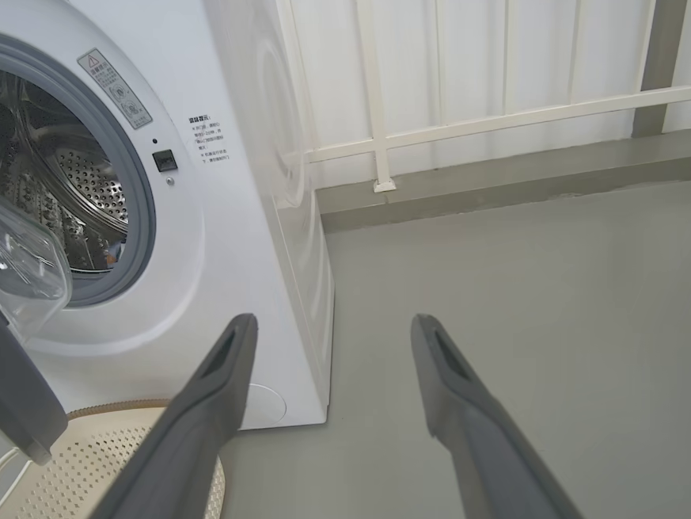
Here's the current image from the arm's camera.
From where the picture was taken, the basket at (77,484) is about 0.561 m away.
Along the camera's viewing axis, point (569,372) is 0.644 m out.
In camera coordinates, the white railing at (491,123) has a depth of 1.159 m.
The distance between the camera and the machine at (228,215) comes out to 0.424 m.
